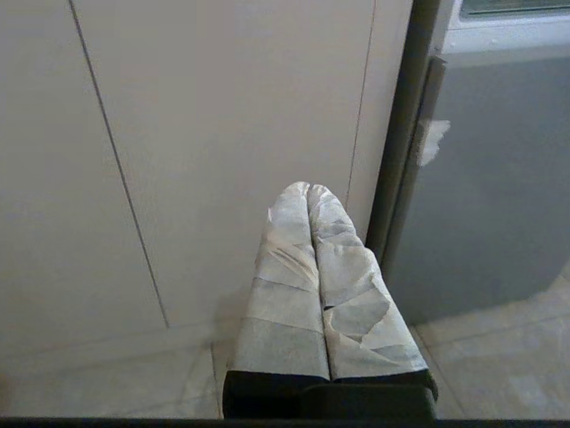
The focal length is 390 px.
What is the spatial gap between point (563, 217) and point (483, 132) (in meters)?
0.461

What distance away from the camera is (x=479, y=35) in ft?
2.181

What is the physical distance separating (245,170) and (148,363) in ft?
2.087

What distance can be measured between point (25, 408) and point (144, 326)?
35.8cm

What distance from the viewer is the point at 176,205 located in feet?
2.530

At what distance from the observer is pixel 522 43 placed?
0.691 meters

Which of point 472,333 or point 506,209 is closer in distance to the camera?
point 506,209

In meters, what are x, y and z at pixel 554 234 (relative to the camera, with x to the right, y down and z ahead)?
(0.693, 0.053, 1.024)

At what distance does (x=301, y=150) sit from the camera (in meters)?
0.768

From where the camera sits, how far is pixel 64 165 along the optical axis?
2.123ft

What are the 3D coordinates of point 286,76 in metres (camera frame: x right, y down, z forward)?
(0.000, -0.234, 0.667)

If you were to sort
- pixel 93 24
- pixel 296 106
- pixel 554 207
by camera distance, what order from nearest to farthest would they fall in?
pixel 93 24, pixel 296 106, pixel 554 207

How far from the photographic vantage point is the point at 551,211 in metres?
0.947

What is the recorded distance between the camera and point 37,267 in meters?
0.765

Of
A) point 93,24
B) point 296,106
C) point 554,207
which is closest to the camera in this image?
point 93,24

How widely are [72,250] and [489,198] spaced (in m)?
0.874

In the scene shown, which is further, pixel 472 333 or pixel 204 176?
pixel 472 333

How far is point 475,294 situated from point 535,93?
0.640 meters

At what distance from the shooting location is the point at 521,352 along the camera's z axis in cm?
113.1

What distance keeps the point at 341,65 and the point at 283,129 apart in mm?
150

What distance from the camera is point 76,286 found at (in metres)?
0.829

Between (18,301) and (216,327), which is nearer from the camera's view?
(18,301)

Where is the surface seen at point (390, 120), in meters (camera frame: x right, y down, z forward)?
(0.214, -0.192, 0.805)
